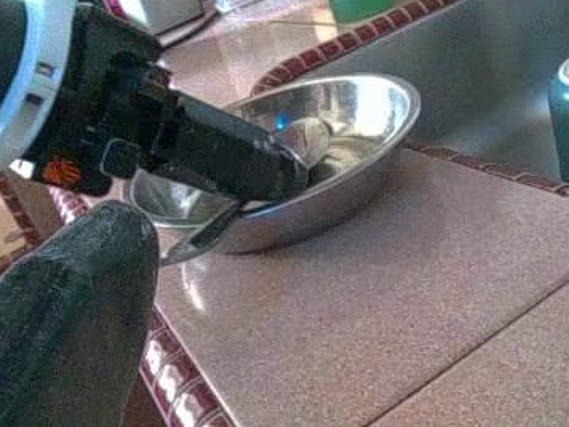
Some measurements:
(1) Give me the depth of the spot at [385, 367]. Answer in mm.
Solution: 187 mm
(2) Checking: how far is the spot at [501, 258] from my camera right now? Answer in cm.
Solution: 21.3 cm
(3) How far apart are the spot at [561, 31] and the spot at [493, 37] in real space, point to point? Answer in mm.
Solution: 60 mm
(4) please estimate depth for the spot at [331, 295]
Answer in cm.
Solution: 22.8 cm
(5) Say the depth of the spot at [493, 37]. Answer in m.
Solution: 0.588 m
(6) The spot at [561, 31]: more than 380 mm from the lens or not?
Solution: yes
